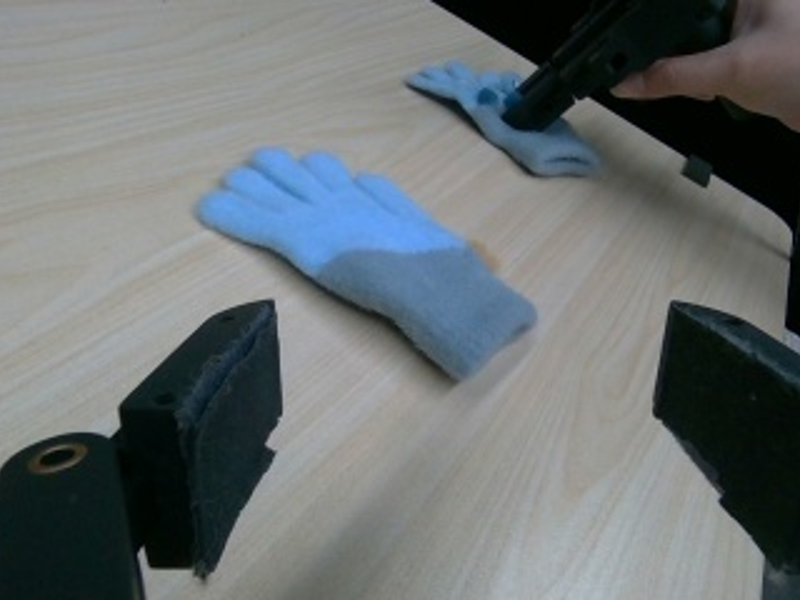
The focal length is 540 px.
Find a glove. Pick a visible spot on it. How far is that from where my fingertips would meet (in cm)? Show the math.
Where the fingertips would meet: pixel (468, 336), depth ≈ 11.4 cm
Glove: pixel (338, 221), depth ≈ 21.6 cm
Forward = object depth - fingertip depth = 21.6 - 11.4 = 10.2 cm
Right of the fingertips ≈ -4.3 cm
Down from the fingertips ≈ -3.9 cm
Total distance = √(forward² + right² + down²) = √(10.2² + (-4.3)² + (-3.9)²) = 11.7 cm
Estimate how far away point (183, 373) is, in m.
0.071
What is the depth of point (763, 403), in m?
0.075
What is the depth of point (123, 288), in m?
0.174
